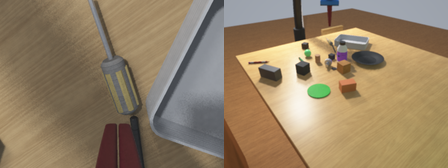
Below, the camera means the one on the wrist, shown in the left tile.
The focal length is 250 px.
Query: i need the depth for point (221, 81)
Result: roughly 9.5 in
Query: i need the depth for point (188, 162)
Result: roughly 11.1 in
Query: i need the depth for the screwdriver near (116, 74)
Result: roughly 8.7 in
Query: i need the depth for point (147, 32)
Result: roughly 9.0 in
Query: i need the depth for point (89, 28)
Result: roughly 9.0 in
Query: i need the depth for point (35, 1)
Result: roughly 8.7 in
